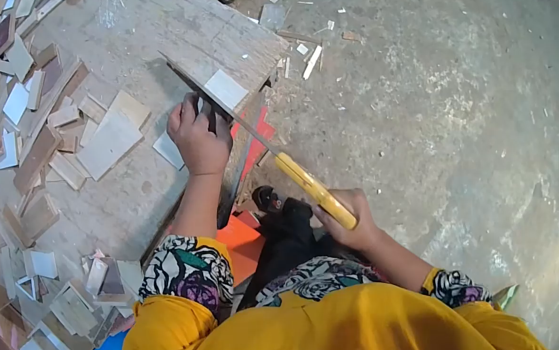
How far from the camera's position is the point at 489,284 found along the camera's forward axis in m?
1.30

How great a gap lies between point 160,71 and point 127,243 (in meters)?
0.33

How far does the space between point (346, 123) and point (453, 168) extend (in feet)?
1.90

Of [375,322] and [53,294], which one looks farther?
[53,294]

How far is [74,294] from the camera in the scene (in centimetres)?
47.4

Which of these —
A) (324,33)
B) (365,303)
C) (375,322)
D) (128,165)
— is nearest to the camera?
(375,322)

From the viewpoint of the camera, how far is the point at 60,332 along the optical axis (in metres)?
0.48

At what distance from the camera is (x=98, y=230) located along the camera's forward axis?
496mm

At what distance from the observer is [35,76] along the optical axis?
442 millimetres

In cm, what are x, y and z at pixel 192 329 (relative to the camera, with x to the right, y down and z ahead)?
(-9.0, 16.4, 27.0)

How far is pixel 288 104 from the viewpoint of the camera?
46.79 inches

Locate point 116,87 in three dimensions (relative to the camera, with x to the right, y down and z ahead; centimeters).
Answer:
(-29.9, -17.1, 46.8)

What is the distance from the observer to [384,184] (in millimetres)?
1219

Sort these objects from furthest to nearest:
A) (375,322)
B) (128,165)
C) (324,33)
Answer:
(324,33) > (128,165) > (375,322)

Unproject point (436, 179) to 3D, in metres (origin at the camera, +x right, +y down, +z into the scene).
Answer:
(0.732, 0.006, 1.220)

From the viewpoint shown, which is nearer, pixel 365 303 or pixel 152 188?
pixel 365 303

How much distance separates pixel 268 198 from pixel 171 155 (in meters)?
0.75

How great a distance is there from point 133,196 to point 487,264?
170.9 centimetres

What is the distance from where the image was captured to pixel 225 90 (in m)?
0.47

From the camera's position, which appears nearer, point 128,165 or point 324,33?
point 128,165

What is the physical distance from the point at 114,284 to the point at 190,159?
30.1 centimetres

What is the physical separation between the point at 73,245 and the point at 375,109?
1165 millimetres

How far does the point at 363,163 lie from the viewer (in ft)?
3.97
